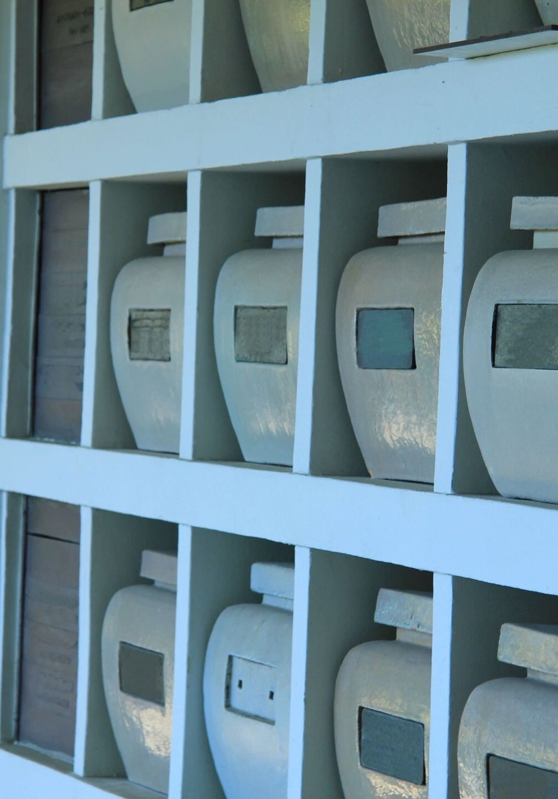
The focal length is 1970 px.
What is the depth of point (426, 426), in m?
2.004
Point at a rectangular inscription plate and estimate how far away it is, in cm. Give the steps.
Pixel: (392, 746)
Endpoints: (360, 713), (425, 778)
Size in pixels = √((425 − 360)² + (778 − 713)²) = 92 px
Physical size ≈ 9.3 cm
Depth = focal length × physical size / size in pixels = 1970 × 9.3 / 92 = 199.1 cm
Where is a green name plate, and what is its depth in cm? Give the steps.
Pixel: (385, 338)
Endpoints: (384, 308), (387, 368)
Size in pixels = √((387 − 384)² + (368 − 308)²) = 60 px
Physical size ≈ 6.1 cm
Depth = focal length × physical size / size in pixels = 1970 × 6.1 / 60 = 200.3 cm
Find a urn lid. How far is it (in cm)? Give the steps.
Pixel: (412, 218)
Endpoints: (378, 223), (445, 213)
Size in pixels = √((445 − 378)² + (223 − 213)²) = 68 px
Physical size ≈ 7.0 cm
Depth = focal length × physical size / size in pixels = 1970 × 7.0 / 68 = 202.8 cm
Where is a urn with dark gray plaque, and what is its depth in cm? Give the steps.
Pixel: (395, 342)
Endpoints: (388, 479), (400, 203)
Size in pixels = √((400 − 388)² + (479 − 203)²) = 276 px
Physical size ≈ 28.2 cm
Depth = focal length × physical size / size in pixels = 1970 × 28.2 / 276 = 201.3 cm
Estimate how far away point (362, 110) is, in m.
2.012
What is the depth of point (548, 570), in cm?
181.8
